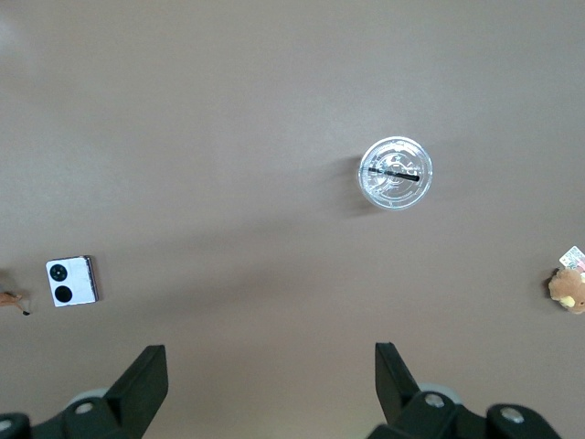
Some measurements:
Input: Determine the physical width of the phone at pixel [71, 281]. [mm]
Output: Looks like 82 mm.
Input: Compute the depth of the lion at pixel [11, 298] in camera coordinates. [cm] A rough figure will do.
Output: Maybe 65 cm.
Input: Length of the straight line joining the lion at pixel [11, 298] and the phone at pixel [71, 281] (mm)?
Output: Straight line: 127 mm.
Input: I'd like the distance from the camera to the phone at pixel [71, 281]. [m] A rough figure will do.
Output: Somewhere near 0.63 m.
